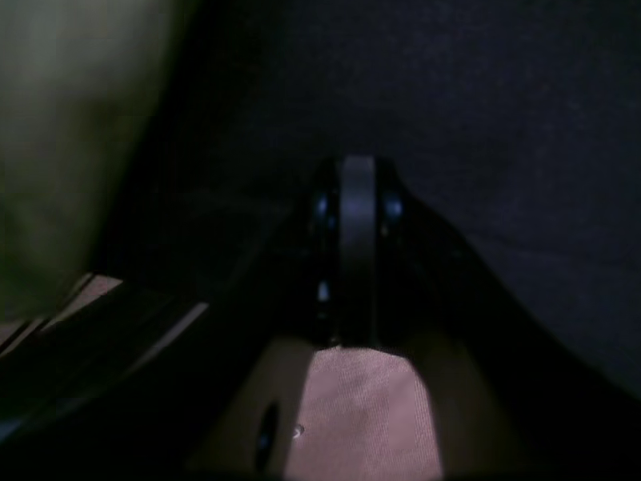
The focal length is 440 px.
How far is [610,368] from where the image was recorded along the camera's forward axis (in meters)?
0.15

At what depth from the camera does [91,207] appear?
16.3 centimetres

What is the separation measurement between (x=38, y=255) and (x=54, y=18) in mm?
79

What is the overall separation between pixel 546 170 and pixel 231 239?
0.11 meters

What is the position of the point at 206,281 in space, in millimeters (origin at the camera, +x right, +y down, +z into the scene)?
(-42, 15, 170)

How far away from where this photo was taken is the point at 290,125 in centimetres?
14.7

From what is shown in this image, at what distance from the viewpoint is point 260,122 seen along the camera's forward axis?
148 millimetres

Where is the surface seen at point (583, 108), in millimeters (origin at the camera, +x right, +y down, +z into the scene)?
(83, -42, 129)

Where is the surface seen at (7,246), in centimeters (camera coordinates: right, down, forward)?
(-10.3, 0.2, 15.7)

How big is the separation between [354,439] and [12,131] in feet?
3.36

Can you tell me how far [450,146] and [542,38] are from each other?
4.2cm

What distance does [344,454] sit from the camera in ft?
3.41

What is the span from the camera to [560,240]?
0.14 m

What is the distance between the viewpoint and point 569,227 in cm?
14.2

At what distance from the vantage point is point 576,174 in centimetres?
13.6

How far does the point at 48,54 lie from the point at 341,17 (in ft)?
0.28

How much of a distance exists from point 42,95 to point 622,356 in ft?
0.69

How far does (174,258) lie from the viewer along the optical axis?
169mm
